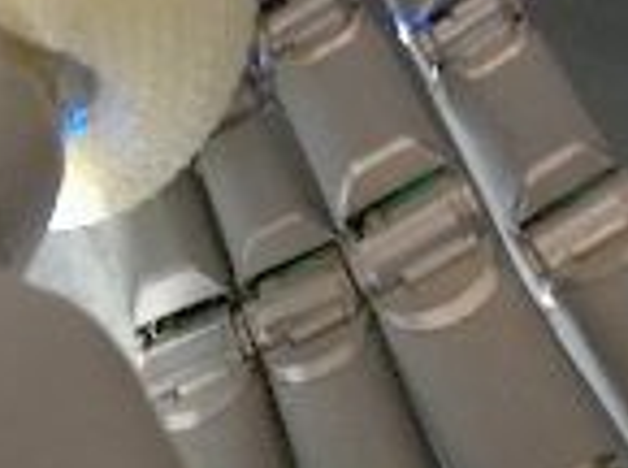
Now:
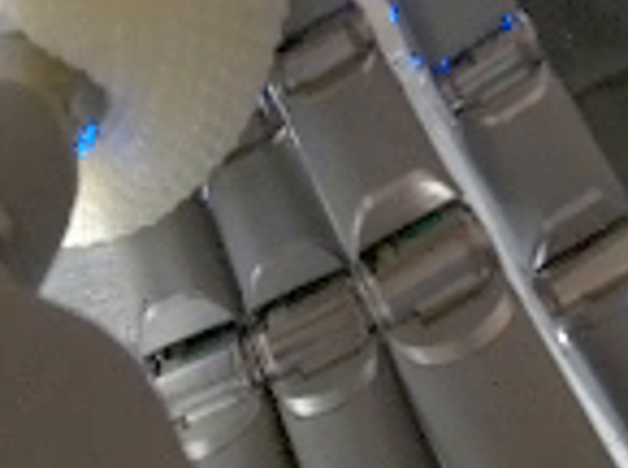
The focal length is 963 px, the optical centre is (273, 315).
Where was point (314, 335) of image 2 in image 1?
moved
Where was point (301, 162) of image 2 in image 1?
moved
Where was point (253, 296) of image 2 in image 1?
moved
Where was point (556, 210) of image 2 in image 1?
moved
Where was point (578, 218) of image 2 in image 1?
moved
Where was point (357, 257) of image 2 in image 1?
moved
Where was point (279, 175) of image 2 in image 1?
moved
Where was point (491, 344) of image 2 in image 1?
moved
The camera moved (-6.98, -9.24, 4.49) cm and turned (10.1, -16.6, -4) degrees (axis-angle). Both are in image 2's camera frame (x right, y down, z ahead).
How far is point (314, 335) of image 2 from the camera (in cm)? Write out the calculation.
In image 1: it moved, so can't triangulate
Depth by eye ≈ 10.9 cm
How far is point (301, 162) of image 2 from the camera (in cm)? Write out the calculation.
In image 1: it moved, so can't triangulate
Depth by eye ≈ 11.5 cm
